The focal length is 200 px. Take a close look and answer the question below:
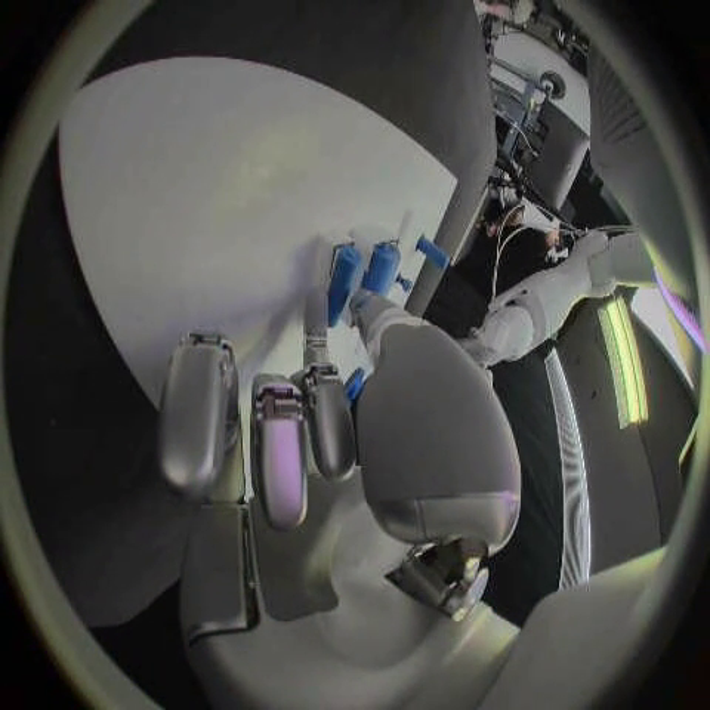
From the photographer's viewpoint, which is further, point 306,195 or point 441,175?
point 441,175

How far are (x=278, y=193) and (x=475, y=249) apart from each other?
269.7 centimetres

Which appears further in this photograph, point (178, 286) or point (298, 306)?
point (298, 306)

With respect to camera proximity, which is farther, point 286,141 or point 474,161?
point 474,161

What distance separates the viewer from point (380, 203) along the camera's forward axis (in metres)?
0.14

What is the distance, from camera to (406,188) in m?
0.15

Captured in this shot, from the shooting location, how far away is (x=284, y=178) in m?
0.07

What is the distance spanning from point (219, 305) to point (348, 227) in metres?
0.09

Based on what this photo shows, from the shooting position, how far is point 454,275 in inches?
81.48

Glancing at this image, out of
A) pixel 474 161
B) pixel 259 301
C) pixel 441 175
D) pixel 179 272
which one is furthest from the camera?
pixel 474 161

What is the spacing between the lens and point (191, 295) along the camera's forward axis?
6.9cm

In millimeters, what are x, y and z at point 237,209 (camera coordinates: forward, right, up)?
(66, -46, 48)

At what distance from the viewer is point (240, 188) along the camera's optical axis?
6.2 centimetres

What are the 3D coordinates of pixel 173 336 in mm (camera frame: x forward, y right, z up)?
(69, -79, 6)

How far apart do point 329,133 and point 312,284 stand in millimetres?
77

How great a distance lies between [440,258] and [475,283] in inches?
92.31

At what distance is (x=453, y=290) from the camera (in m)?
2.05

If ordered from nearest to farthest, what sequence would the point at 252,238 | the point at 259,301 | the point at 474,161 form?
1. the point at 252,238
2. the point at 259,301
3. the point at 474,161

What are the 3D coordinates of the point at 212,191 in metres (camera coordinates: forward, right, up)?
(0.054, -0.051, 0.048)

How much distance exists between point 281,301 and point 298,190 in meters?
0.05

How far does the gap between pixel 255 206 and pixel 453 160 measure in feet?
0.89

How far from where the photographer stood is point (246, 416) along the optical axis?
0.482 feet

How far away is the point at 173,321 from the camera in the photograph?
0.07 meters
